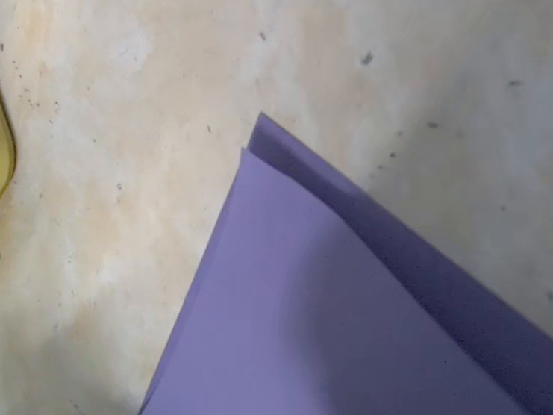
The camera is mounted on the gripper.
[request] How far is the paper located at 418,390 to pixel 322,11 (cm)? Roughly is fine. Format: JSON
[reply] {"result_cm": 8}
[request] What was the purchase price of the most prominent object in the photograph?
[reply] The photograph cannot show its price.
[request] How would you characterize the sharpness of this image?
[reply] It is somewhat soft and slightly blurry.
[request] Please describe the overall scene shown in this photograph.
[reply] A purple sheet-like item, apparently folded, extends from the bottom and right of the view with its pointed corner facing upward. It rests on a pale cream surface marked with blotches and small dark specks. Part of a yellow object with a curved edge is visible at the left edge.
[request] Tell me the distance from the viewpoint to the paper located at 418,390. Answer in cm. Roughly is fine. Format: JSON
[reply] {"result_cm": 10}
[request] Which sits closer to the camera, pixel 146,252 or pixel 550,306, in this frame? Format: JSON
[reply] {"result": "pixel 550,306"}
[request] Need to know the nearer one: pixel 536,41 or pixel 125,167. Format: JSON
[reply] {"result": "pixel 536,41"}
